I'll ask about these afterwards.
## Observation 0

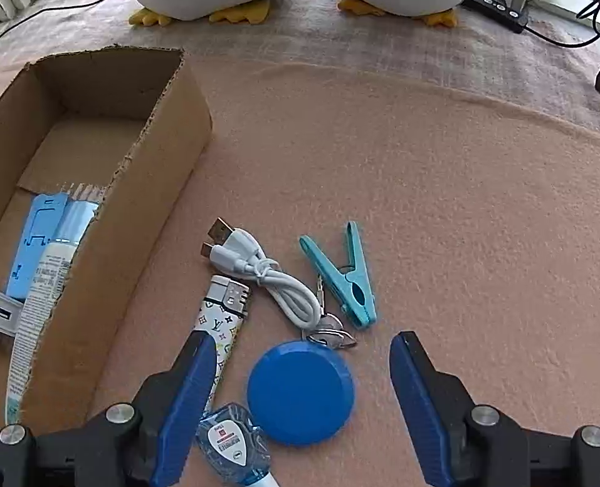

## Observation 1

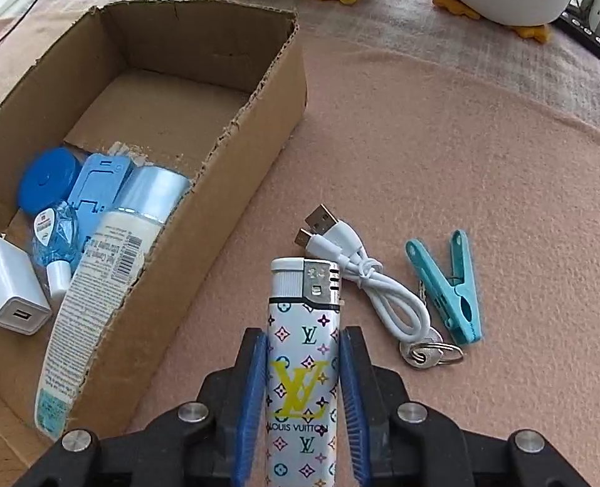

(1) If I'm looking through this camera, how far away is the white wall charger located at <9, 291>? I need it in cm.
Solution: 14.0 cm
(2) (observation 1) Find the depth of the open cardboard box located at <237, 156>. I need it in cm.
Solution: 14.9 cm
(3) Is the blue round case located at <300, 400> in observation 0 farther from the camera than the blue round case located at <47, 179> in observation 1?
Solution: No
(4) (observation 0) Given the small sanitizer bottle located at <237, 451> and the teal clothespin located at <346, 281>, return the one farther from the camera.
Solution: The teal clothespin
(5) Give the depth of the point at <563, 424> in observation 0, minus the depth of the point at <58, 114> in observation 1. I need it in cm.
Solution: -7.8 cm
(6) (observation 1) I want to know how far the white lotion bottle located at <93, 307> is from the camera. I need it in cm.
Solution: 14.1 cm
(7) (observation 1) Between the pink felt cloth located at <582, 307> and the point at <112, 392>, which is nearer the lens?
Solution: The point at <112, 392>
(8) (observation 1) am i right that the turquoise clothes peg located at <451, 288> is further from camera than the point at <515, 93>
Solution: No
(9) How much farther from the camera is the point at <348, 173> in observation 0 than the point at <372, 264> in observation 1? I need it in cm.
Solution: 3.5 cm
